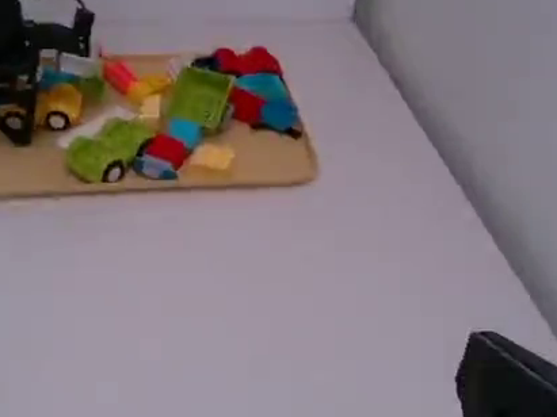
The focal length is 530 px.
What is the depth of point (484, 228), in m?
0.535
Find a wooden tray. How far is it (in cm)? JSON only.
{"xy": [2, 171], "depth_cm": 56.3}
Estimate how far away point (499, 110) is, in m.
0.544
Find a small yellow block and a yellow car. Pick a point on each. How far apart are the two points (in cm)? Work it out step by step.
Small yellow block: at (212, 157), depth: about 56.5 cm
Yellow car: at (58, 104), depth: about 61.2 cm
Gap in the image plane: about 18.6 cm
Depth gap = 61.2 - 56.5 = 4.7 cm
Total distance = sqrt(gap in the image plane^2 + depth gap^2) = sqrt(18.6^2 + 4.7^2) = 19.2 cm
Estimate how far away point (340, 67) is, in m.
0.760
